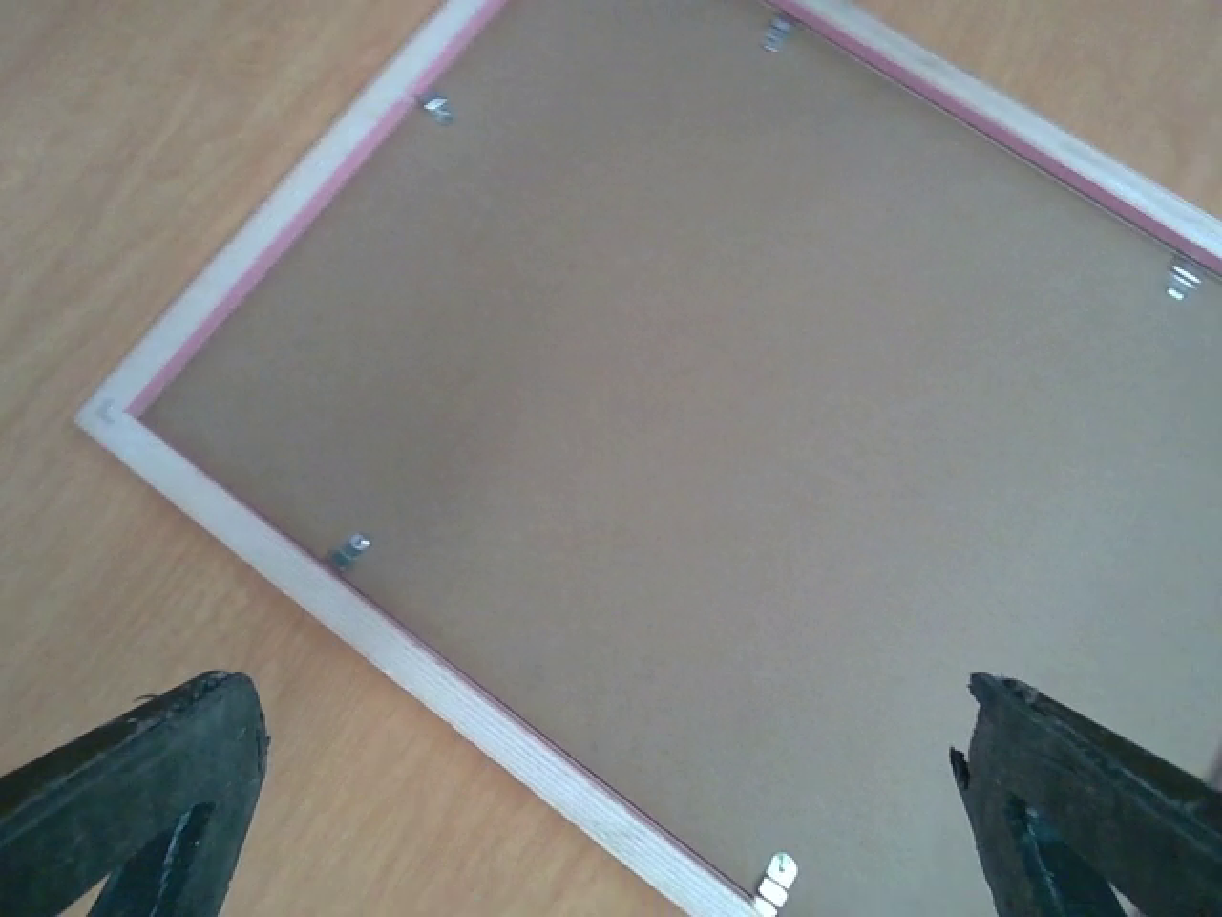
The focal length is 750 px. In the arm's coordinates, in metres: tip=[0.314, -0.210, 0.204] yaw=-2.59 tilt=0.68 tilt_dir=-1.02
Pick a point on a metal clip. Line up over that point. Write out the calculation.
Metal clip: pixel (778, 879)
Going straight down, the gripper lands at: (611, 658)
Offset right in the picture ≈ 0.061 m
Offset up in the picture ≈ -0.077 m
Picture right, in the arm's axes = (cos(yaw), sin(yaw)) = (cos(-2.59), sin(-2.59)) = (-0.852, -0.524)
Picture up, in the arm's axes = (-sin(yaw), cos(yaw)) = (0.524, -0.852)
Move = offset right × picture right + offset up × picture up = 0.061 × (-0.852, -0.524) + (-0.077) × (0.524, -0.852) = (-0.092, 0.034) m
New position = tip + move = (0.314, -0.210) + (-0.092, 0.034) = (0.222, -0.176) m
Distance to move = √((-0.092)² + 0.034²) = 0.098 m
Lined up before moving (within 0.02 m)? 0.098 ≥ 0.02, so no
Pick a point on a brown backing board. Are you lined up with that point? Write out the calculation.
Brown backing board: pixel (739, 409)
Going straight down, the gripper lands at: (611, 658)
Offset right in the picture ≈ 0.051 m
Offset up in the picture ≈ 0.098 m
Picture right, in the arm's axes = (cos(yaw), sin(yaw)) = (cos(-2.59), sin(-2.59)) = (-0.852, -0.524)
Picture up, in the arm's axes = (-sin(yaw), cos(yaw)) = (0.524, -0.852)
Move = offset right × picture right + offset up × picture up = 0.051 × (-0.852, -0.524) + 0.098 × (0.524, -0.852) = (0.008, -0.110) m
New position = tip + move = (0.314, -0.210) + (0.008, -0.110) = (0.322, -0.320) m
Distance to move = √(0.008² + (-0.110)²) = 0.110 m
Lined up (within 0.02 m)? 0.110 ≥ 0.02, so no
